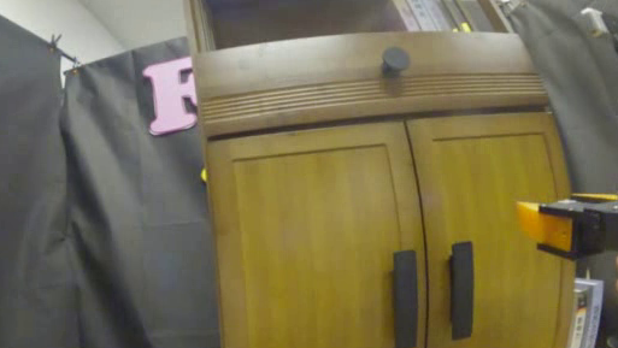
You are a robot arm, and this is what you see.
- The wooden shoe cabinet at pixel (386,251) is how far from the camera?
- ~451 millimetres
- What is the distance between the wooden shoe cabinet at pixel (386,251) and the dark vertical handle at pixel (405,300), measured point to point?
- ~70 millimetres
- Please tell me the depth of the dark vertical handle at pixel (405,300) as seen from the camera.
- ~424 millimetres
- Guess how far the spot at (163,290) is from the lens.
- ~1084 millimetres
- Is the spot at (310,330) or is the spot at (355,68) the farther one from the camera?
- The spot at (355,68)
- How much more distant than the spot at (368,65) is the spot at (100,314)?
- ~530 millimetres
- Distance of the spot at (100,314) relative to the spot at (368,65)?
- ~1138 millimetres
